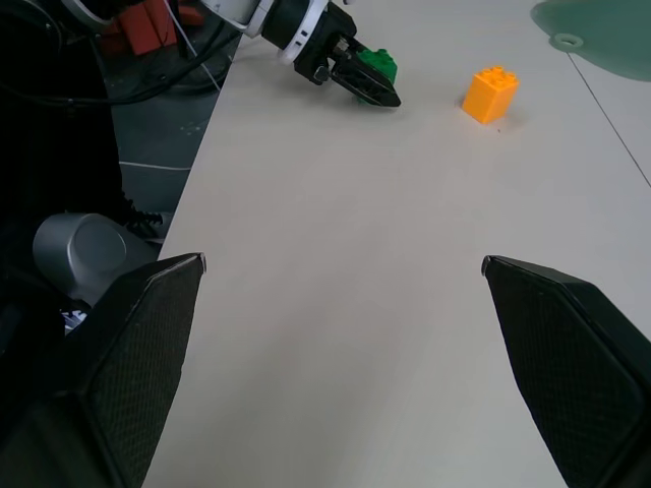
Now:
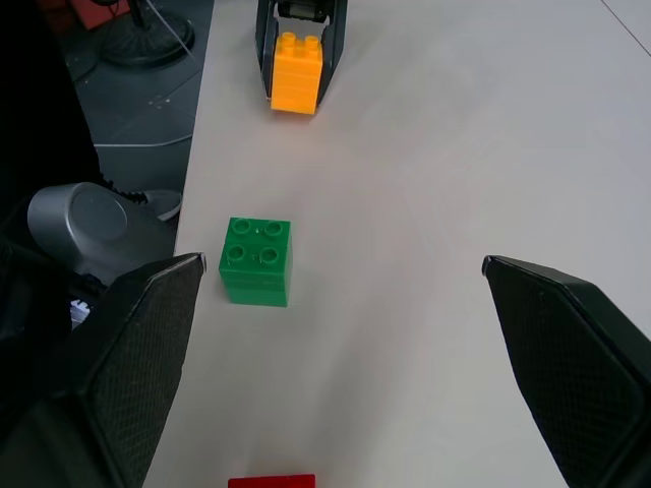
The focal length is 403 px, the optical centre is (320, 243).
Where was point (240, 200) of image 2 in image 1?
[217, 260]
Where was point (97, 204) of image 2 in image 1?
[99, 236]
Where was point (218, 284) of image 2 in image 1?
hidden
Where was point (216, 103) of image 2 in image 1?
[216, 161]
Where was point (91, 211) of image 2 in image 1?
[92, 242]
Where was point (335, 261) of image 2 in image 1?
[292, 333]
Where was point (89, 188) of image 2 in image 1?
[95, 219]
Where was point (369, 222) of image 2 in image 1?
[333, 297]
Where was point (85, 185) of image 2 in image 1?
[93, 216]
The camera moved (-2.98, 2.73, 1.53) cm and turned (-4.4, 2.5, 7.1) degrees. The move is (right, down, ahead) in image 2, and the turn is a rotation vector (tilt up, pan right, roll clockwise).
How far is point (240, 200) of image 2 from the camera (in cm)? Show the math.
Match in image 1: (217, 260)
Lens distortion: small
Without the rotation = (217, 260) rotated by (4.4, -2.5, -7.1) degrees = (199, 243)
Disparity in y = 243 - 200 = 43 px
Pixels from centre = 243 - 243 = 0 px
Depth = (focal length · move down - pixels from centre · move ahead) / disparity = (403 · 2.73 - 0 · 1.53) / 43 = (1100.19 - 0) / 43 = 1100.19 / 43 = 25.6 cm
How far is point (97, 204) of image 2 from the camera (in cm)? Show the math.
Match in image 1: (99, 236)
Lens distortion: small
Without the rotation = (99, 236) rotated by (4.4, -2.5, -7.1) degrees = (74, 234)
Disparity in y = 234 - 204 = 30 px
Pixels from centre = 234 - 243 = -9 px
Depth = (focal length · move down - pixels from centre · move ahead) / disparity = (403 · 2.73 - (-9) · 1.53) / 30 = (1100.19 - (-13.77)) / 30 = 1113.96 / 30 = 37.1 cm
